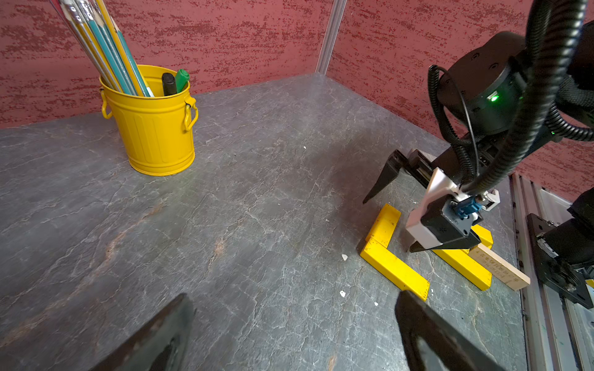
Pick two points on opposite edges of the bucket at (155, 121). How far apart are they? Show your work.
Real size ≈ 10.3 cm
Edge pixels: (120, 134), (195, 104)
Apparent size = √((195 − 120)² + (134 − 104)²) = 81 px
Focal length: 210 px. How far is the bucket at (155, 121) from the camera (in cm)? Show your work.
Distance from the camera = focal length × real size ÷ apparent size = 210 × 10.3 ÷ 81 = 26.7 cm
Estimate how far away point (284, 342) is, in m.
0.213
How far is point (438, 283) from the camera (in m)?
0.306
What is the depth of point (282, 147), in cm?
44.1
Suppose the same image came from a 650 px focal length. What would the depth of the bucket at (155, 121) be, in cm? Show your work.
Distance from the camera = focal length × real size ÷ apparent size = 650 × 10.3 ÷ 81 = 82.7 cm
